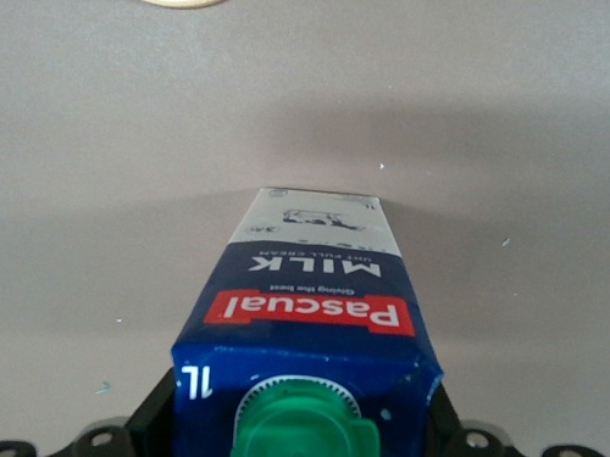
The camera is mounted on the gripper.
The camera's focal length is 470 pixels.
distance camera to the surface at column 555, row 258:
0.30 meters
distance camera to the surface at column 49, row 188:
0.31 meters
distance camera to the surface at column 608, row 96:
0.27 meters
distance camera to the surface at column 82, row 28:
0.28 meters
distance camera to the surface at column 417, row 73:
0.27 meters
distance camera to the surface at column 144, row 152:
0.30 meters
